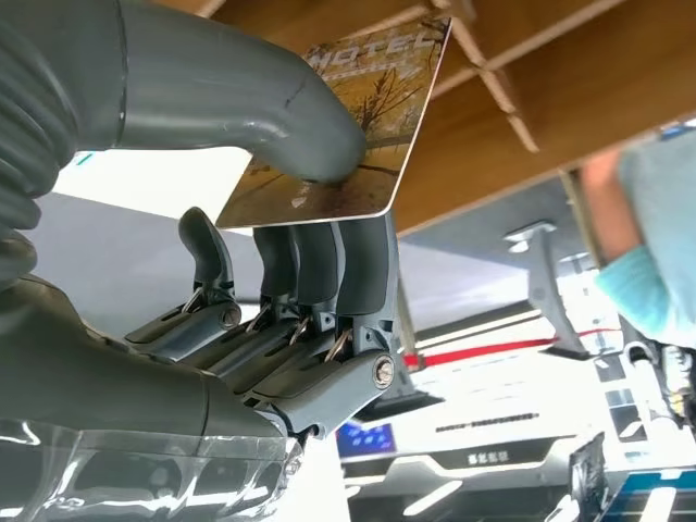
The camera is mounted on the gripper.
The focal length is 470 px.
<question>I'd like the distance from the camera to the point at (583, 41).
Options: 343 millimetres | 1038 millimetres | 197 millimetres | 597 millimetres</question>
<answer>197 millimetres</answer>
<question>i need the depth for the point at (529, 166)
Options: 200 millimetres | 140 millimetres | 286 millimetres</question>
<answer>200 millimetres</answer>
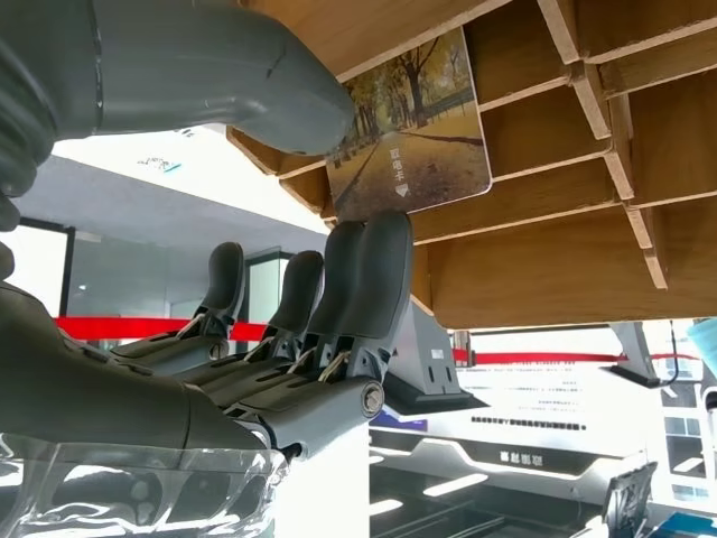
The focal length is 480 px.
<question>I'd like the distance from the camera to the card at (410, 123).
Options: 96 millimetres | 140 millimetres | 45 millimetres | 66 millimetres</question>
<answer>140 millimetres</answer>
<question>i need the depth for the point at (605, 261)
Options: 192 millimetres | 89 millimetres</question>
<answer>192 millimetres</answer>
